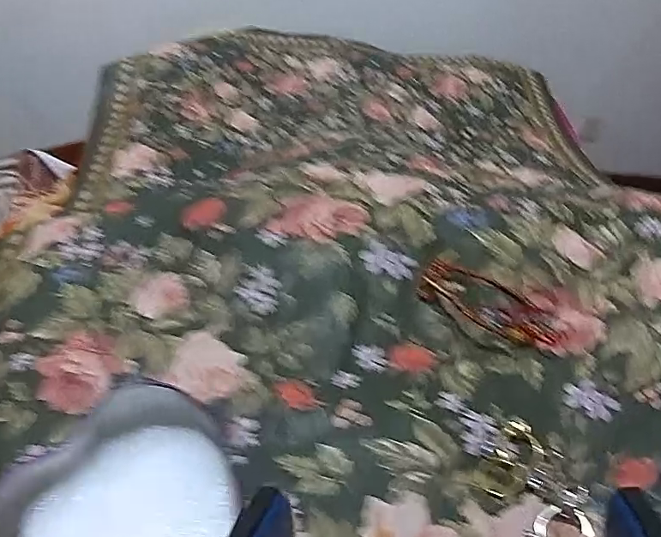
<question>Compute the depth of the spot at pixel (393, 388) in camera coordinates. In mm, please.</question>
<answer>Approximately 244mm.</answer>
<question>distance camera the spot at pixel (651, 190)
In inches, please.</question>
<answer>It's roughly 75in from the lens.</answer>
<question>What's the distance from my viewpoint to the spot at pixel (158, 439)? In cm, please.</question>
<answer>That's 19cm.</answer>
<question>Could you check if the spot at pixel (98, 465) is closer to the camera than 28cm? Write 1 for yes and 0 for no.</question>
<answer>1</answer>
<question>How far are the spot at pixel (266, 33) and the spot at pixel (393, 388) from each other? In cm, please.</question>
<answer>Close to 80cm.</answer>
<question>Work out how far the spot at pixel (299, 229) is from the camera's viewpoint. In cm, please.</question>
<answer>Estimated at 32cm.</answer>
